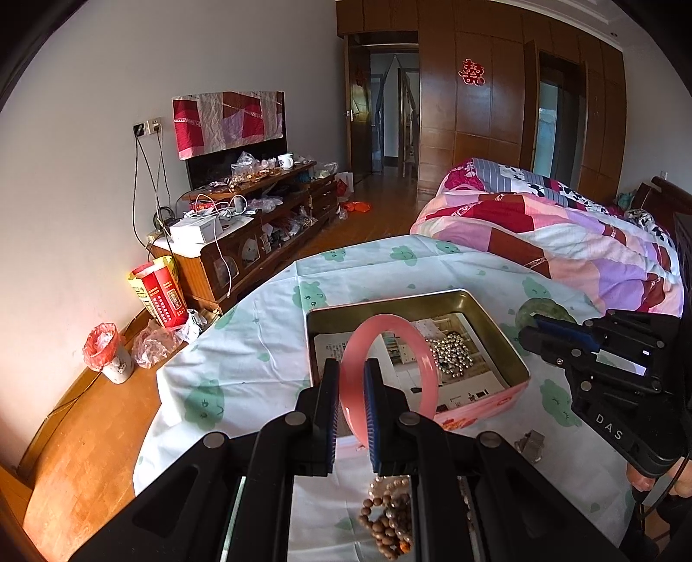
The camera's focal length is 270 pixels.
Say how far pixel [181, 360] is from pixel [412, 337]. Measure in centimetres. Roughly is fine. Reply in plain English.
As the crow flies, pixel [181, 360] to pixel [412, 337] is 28 centimeters.
pixel [259, 326] vs pixel [280, 213], which is further away
Reply in plain English.
Of pixel [259, 326] and pixel [280, 213], the one farther from the camera is pixel [280, 213].
Give an estimate of the distance between pixel [280, 213] and pixel [187, 350]. Measure in centimetres. Roughly is fine. Reply in plain English.
Pixel [280, 213] and pixel [187, 350] are 135 centimeters apart.
When you look at this picture and think about how far things are from the camera, which would you say is nearer, pixel [160, 113] or pixel [412, 337]? Reply in plain English.
Between pixel [160, 113] and pixel [412, 337], the one more in the foreground is pixel [412, 337].
For this image, determine the depth of pixel [431, 88]. Measure in centimetres. Roughly is fine. Reply in plain English.
The depth of pixel [431, 88] is 213 centimeters.
So how far away from us is pixel [181, 360] in this picture? Measure in centimetres. Roughly is fine. Reply in plain English.
The distance between the camera and pixel [181, 360] comes out to 27 centimeters.
For this image, is pixel [187, 350] less than 60 centimeters away from the camera? Answer yes or no.
Yes.
